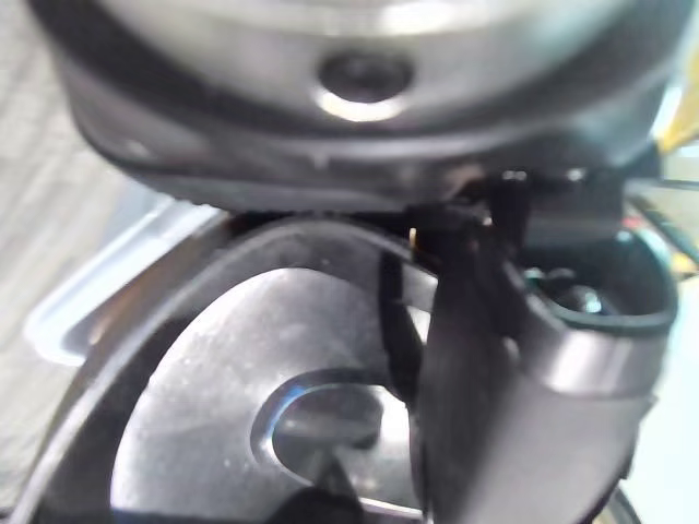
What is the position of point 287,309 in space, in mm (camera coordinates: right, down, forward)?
(-25, 9, 108)

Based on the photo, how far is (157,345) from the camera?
92mm

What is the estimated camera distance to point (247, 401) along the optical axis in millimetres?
108

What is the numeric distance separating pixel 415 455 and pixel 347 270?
54mm

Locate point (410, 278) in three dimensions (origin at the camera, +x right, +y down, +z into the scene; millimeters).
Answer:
(14, -1, 100)

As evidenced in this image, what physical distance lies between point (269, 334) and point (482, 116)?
0.09 meters

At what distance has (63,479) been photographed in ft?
0.23

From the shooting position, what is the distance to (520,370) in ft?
0.15

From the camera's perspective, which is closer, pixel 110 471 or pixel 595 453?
pixel 595 453

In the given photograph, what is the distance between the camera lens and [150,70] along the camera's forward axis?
0.154ft

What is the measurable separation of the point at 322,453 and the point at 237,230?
3.18 inches

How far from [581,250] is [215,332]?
3.94 inches

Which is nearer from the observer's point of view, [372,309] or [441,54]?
[441,54]

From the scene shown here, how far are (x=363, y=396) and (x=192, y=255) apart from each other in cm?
7.1

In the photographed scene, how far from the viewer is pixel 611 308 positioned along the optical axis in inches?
1.83

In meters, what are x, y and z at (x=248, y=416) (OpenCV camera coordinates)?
(-0.038, 0.045, 0.108)

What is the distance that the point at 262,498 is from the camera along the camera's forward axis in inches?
4.44

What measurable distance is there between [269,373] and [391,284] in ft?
0.17

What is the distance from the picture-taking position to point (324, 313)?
0.354 ft

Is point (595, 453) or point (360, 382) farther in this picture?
point (360, 382)

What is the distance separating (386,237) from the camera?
3.62 inches
